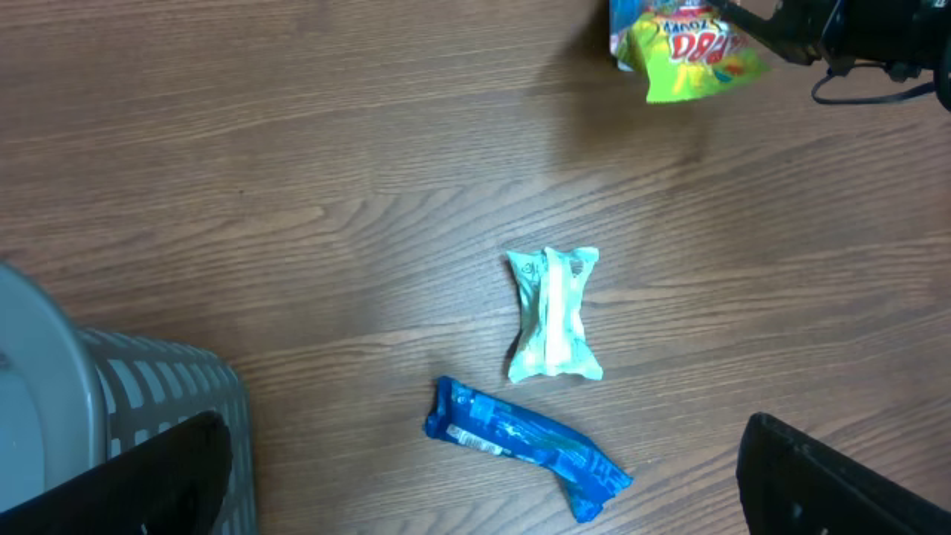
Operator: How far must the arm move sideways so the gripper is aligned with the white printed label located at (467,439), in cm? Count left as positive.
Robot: 0.9
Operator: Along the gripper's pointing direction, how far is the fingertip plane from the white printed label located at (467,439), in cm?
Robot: 22.8
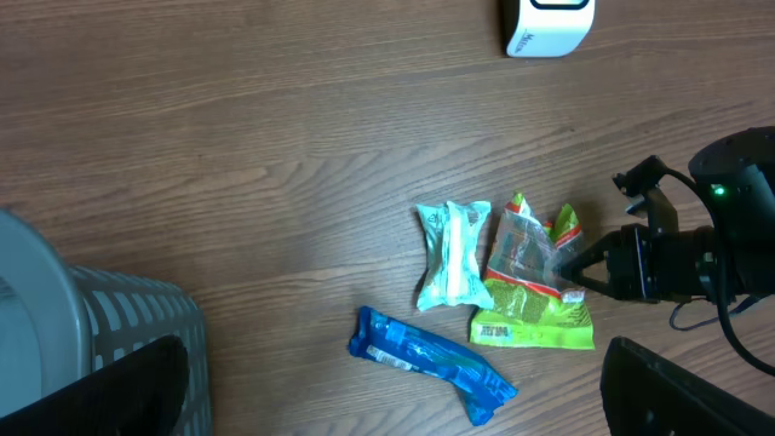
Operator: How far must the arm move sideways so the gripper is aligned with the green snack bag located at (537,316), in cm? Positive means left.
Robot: -16.4
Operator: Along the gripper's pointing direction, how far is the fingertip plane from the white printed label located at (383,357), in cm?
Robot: 22.8
